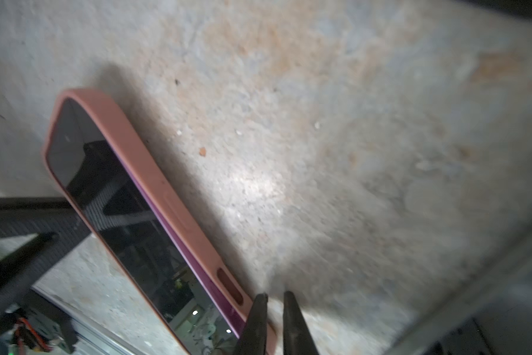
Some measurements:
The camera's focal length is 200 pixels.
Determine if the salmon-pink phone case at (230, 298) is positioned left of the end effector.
Yes
